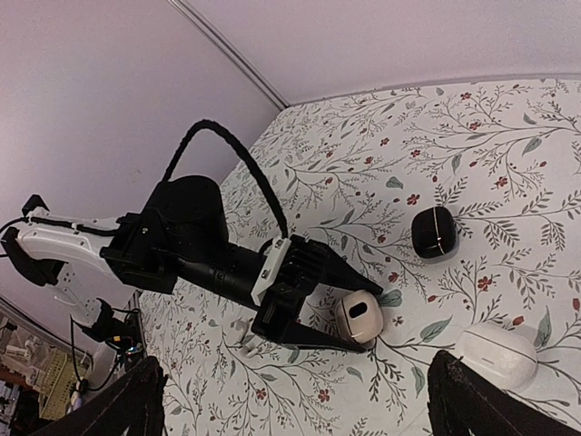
1. Advance the TCP 73 mm along its approach direction: would it remain short of the white charging case at (497, 353)? Yes or no?
No.
2. Advance the TCP 100 mm along its approach direction: would it remain short of the small black case at (432, 224)? Yes or no?
Yes.
3. What is the two-direction offset between the gripper axis and the white charging case at (497, 353)?
Right by 141 mm, down by 70 mm.
